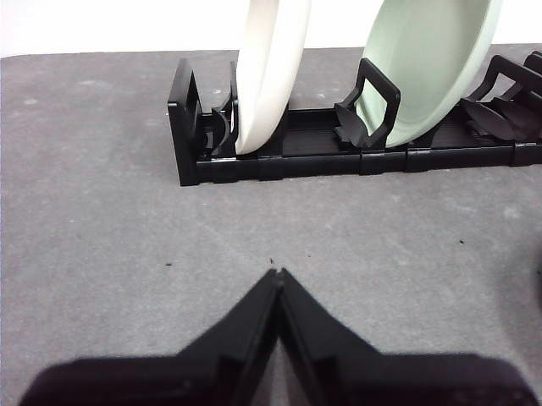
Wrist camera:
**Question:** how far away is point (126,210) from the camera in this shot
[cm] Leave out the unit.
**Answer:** 31.9

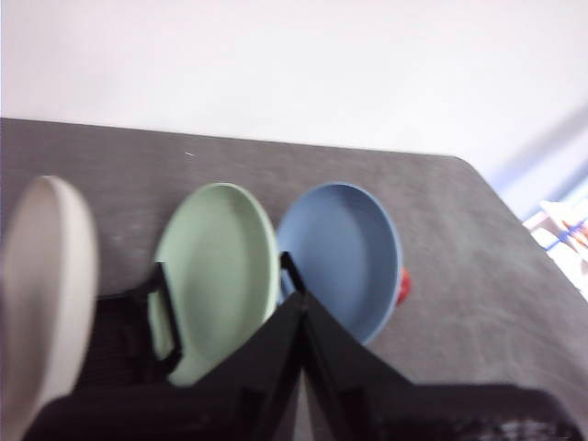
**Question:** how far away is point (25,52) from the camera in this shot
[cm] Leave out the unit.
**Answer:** 54.0

